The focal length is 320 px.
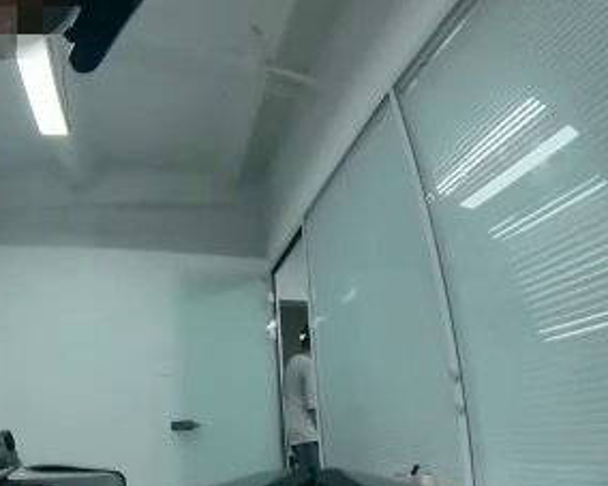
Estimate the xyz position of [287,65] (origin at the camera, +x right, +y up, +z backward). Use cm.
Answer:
(-13.6, 143.7, -253.0)

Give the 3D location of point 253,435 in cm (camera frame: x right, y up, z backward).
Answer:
(-43.1, -155.1, -230.4)

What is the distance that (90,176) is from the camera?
9.917 feet

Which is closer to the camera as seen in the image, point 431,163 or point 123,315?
point 431,163

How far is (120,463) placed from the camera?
74.74 inches

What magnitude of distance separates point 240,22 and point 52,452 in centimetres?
343.5

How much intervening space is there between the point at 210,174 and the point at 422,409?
3.16 m

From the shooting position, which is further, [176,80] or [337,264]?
[176,80]

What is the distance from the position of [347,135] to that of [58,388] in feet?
9.01

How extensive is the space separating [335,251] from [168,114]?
2054 mm

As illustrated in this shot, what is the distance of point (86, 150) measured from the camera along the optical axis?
9.280 ft

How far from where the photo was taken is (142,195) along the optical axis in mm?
3096

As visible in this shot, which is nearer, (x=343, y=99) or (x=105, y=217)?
(x=343, y=99)

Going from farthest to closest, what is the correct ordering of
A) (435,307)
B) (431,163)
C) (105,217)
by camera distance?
1. (105,217)
2. (431,163)
3. (435,307)

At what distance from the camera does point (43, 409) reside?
6.242 feet

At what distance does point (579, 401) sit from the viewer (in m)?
0.51

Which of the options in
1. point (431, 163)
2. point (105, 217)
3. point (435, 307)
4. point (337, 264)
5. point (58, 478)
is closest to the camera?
point (58, 478)

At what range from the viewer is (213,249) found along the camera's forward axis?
9.982ft

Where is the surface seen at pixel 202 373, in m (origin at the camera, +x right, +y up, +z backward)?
(-0.851, -1.047, -2.437)

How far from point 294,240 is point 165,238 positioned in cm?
126.5

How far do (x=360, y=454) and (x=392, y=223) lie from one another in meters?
1.05

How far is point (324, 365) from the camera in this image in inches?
67.97

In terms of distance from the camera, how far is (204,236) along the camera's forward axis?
3080mm
